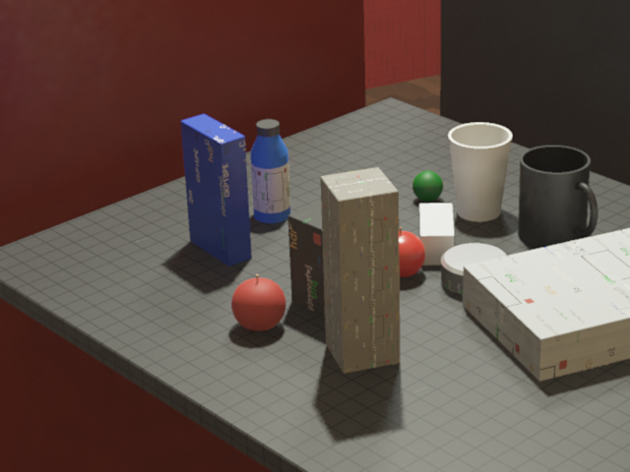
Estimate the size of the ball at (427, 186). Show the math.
True size ≈ 4.1 cm
Endpoints: (427, 171), (427, 201)
Size in pixels = 201 - 171 = 30 px
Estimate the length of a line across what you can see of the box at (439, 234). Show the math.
True size ≈ 4.1 cm
Endpoints: (420, 234), (453, 234)
Size in pixels = 453 - 420 = 33 px
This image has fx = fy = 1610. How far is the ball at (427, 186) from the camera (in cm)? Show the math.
Depth = focal length * true size / size in pixels = 1610 * 4.1 / 30 = 220.0 cm
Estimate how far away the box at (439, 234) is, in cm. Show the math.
Depth = focal length * true size / size in pixels = 1610 * 4.1 / 33 = 200.0 cm
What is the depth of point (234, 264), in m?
2.079
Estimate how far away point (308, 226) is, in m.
1.914
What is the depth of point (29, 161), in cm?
222.2
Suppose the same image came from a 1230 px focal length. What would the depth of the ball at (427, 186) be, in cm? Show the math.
Depth = focal length * true size / size in pixels = 1230 * 4.1 / 30 = 168.1 cm
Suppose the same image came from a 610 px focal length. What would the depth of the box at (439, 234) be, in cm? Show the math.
Depth = focal length * true size / size in pixels = 610 * 4.1 / 33 = 75.8 cm
